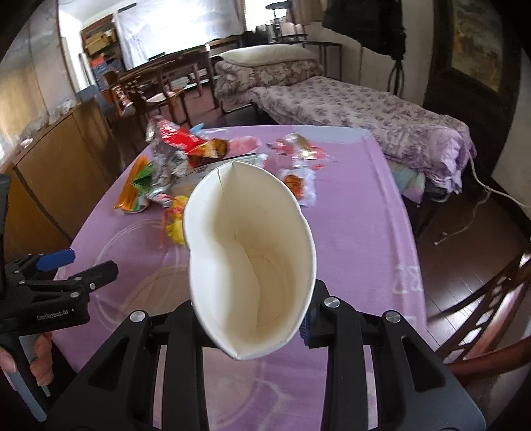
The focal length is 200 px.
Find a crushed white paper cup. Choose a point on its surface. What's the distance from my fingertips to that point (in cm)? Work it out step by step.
Where the fingertips would meet: pixel (268, 268), depth ≈ 12.9 cm
Crushed white paper cup: pixel (249, 241), depth ≈ 11.0 cm
Forward = object depth − fingertip depth = 11.0 − 12.9 = -1.9 cm
Right of the fingertips ≈ -1.0 cm
Down from the fingertips ≈ -2.1 cm
Distance = √(forward² + right² + down²) = √((-1.9)² + (-1.0)² + (-2.1)²) = 3.0 cm
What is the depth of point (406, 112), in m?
0.768
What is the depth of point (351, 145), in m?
0.301
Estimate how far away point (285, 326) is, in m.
0.070
